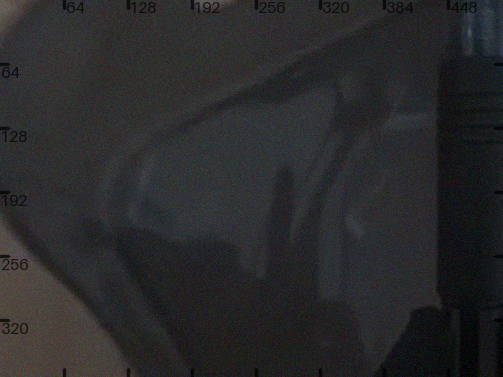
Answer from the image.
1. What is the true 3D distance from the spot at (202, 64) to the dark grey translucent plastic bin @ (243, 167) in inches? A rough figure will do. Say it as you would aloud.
One inch.
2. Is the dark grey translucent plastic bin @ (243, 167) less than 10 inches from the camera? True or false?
True.
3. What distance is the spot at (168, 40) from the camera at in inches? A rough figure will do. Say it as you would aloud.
Seven inches.
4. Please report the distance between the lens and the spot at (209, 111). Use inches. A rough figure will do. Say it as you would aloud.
Seven inches.
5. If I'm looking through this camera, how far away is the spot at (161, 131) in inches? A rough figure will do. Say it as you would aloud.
Seven inches.
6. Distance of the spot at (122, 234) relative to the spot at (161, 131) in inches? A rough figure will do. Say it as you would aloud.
One inch.
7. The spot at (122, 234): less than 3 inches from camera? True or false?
False.
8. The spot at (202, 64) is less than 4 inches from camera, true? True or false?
False.
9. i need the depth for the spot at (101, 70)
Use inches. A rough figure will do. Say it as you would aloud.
Seven inches.
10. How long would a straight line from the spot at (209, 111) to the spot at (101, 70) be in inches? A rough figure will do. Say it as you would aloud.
One inch.
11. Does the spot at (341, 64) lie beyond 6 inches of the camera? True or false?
True.
